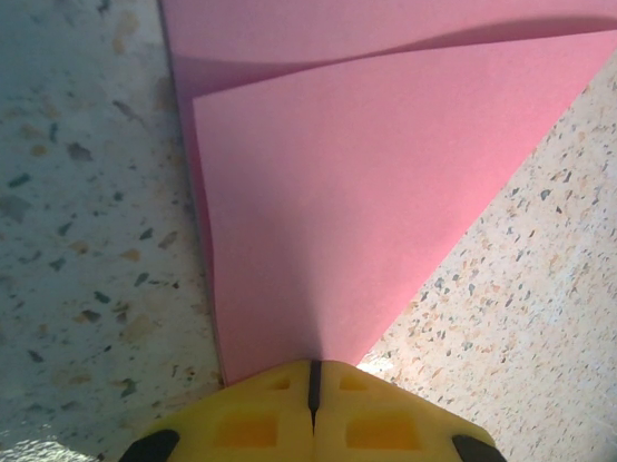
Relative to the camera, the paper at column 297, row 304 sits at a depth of 83 mm.
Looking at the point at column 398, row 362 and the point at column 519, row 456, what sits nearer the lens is the point at column 398, row 362.
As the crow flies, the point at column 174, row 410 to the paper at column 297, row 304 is 29 mm.
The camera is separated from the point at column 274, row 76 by 63 mm.
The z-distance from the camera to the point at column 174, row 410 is 78 mm.
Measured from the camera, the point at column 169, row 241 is 64 mm away.
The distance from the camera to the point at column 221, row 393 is 75 mm.
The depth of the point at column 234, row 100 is 61 mm.
